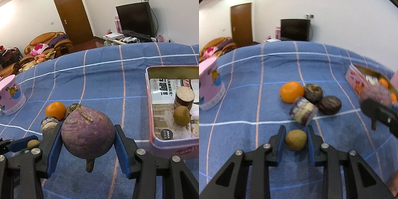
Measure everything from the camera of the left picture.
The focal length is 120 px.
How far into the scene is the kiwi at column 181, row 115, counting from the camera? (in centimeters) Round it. 14 centimeters.
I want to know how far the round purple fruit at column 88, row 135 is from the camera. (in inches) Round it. 3 inches.
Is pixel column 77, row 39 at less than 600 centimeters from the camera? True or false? True.
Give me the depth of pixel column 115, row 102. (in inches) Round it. 9 inches.
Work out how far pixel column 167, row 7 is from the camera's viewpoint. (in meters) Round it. 0.90 meters.
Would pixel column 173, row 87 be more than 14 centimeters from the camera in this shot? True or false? True.
